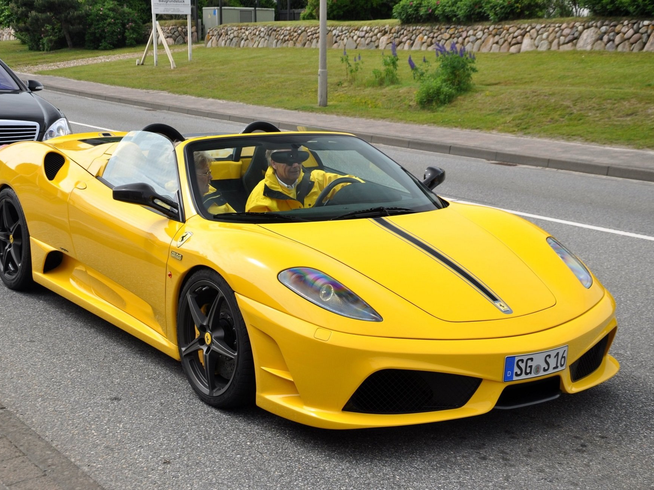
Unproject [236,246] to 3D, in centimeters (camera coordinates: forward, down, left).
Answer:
(376, 1, 42)

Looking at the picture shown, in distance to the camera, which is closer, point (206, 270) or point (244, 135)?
point (206, 270)

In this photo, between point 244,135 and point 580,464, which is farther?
point 244,135

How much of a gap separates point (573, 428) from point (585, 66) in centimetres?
1908

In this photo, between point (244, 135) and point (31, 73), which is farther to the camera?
point (31, 73)

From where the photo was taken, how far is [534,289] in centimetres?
376

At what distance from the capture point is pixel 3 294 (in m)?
5.68

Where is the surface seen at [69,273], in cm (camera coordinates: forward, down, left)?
(520, 19, 165)

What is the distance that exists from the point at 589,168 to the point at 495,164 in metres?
1.46

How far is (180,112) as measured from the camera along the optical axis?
825 inches

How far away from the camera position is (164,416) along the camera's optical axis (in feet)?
12.3

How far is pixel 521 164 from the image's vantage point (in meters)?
13.1

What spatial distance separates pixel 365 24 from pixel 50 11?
20064 millimetres

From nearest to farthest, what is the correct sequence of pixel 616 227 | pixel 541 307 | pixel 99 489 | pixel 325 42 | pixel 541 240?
pixel 99 489
pixel 541 307
pixel 541 240
pixel 616 227
pixel 325 42

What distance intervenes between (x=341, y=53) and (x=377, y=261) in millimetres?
28846

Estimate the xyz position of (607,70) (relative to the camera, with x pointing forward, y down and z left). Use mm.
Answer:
(20011, -4264, -6853)

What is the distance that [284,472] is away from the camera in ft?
10.6

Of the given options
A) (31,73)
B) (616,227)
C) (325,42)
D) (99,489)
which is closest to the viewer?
(99,489)

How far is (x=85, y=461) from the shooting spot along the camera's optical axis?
130 inches

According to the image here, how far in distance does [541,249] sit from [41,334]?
9.68 ft

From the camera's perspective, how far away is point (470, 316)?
136 inches

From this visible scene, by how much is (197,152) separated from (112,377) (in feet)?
4.27

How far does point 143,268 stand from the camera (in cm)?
428
